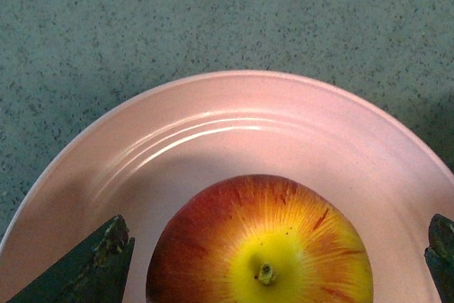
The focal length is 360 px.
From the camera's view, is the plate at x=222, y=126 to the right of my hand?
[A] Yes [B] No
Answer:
[B]
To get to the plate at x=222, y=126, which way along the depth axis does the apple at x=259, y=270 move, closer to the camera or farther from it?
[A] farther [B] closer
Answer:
[A]
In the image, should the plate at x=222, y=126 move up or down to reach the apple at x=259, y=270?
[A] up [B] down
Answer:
[B]
